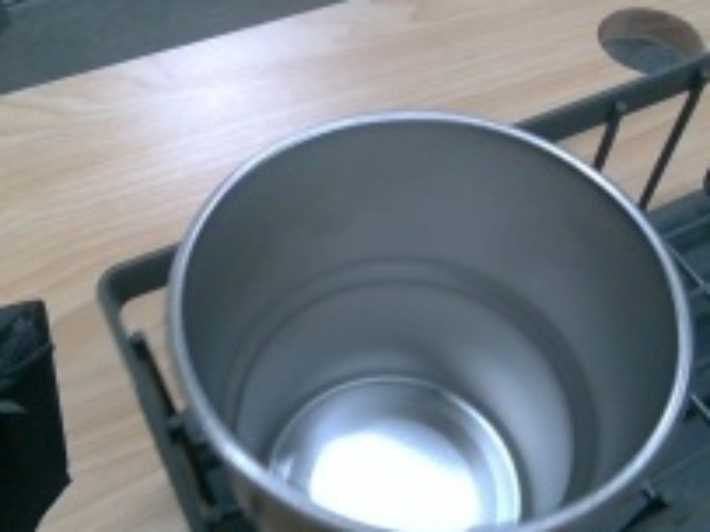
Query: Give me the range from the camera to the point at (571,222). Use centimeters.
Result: 13.9 cm
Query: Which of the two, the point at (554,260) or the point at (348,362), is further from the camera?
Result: the point at (348,362)
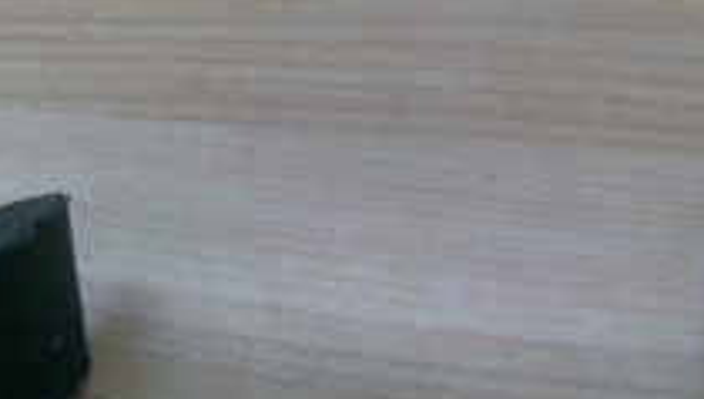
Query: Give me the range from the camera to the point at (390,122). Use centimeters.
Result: 8.6 cm
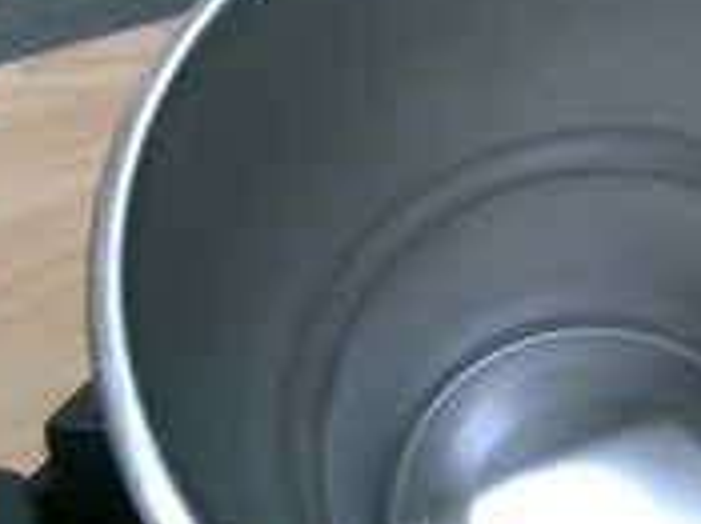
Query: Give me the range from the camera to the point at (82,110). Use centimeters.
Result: 37.0 cm
